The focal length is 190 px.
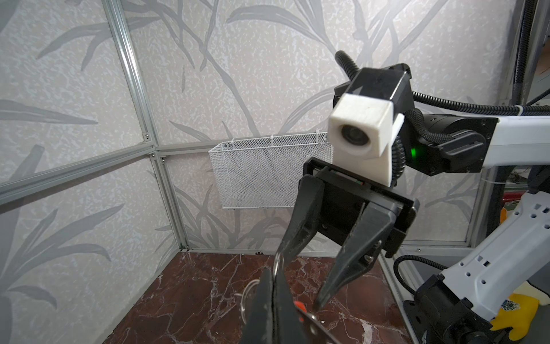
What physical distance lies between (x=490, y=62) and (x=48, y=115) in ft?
3.40

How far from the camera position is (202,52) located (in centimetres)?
57.3

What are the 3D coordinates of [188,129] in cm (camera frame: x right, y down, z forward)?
(-29.1, -13.3, 65.6)

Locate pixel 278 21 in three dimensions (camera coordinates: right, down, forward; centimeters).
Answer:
(1.2, -37.5, 51.6)

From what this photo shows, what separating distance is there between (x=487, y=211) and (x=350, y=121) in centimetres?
72.8

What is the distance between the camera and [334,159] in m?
0.18

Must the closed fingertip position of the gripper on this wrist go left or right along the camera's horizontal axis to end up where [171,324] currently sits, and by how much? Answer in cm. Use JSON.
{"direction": "left", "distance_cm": 26.0}

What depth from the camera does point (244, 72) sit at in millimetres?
570

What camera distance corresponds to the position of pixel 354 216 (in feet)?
0.56

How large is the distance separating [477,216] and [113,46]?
1.18 m

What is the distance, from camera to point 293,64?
54.2cm

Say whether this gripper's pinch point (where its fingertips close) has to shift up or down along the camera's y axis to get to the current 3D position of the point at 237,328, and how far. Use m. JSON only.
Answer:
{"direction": "down", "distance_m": 0.301}

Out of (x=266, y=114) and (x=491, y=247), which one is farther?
(x=266, y=114)

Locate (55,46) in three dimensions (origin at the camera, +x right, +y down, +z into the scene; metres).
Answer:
(-0.503, -0.267, 0.443)

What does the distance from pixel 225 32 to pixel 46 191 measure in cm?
55.5

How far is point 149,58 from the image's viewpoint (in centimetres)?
60.3

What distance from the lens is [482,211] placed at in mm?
559

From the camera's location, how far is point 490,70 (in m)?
0.48

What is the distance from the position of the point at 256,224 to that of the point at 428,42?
28.02 inches

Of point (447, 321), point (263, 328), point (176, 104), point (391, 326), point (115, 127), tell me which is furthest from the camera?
point (176, 104)

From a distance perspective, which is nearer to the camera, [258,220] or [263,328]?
[263,328]

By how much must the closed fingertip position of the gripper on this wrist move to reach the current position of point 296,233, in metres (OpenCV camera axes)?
(0.019, -0.006, 0.057)

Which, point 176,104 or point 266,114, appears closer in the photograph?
point 266,114

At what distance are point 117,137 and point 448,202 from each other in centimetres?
101.6

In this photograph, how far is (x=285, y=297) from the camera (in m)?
0.07

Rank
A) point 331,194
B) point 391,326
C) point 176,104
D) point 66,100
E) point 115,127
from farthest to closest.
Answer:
point 176,104, point 115,127, point 66,100, point 391,326, point 331,194

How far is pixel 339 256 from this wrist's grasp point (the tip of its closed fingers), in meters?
0.06
